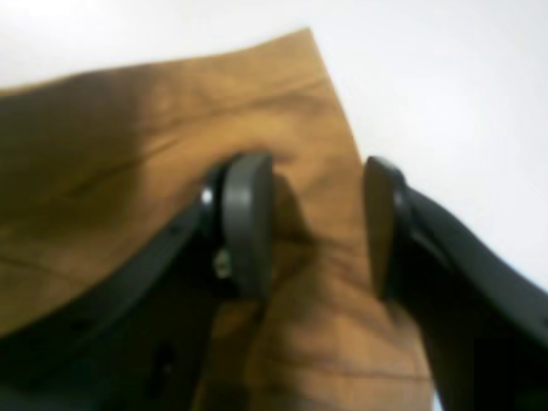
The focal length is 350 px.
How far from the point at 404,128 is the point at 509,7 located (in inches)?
3.11

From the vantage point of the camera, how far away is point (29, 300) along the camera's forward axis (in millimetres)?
130

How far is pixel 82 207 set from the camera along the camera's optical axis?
131 mm

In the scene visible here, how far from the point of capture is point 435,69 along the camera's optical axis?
0.485 ft

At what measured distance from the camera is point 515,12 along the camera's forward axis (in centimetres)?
14.9

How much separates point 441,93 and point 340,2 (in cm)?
5.9

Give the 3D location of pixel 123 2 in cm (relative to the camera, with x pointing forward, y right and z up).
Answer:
(14.3, -5.9, 8.0)

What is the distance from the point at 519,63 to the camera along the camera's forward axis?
150 millimetres

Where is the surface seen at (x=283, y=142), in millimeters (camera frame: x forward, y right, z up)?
(128, 4, 23)

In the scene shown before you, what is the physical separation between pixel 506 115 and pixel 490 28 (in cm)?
4.1

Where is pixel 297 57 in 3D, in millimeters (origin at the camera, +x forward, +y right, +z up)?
(141, 10, 61)

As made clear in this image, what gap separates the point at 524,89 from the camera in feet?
0.493

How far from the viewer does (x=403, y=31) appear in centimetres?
14.6

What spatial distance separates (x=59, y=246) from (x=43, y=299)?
19 millimetres

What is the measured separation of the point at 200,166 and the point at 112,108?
0.036 meters

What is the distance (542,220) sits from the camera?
149mm

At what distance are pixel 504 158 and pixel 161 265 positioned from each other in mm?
154

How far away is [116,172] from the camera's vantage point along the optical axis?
0.430 feet
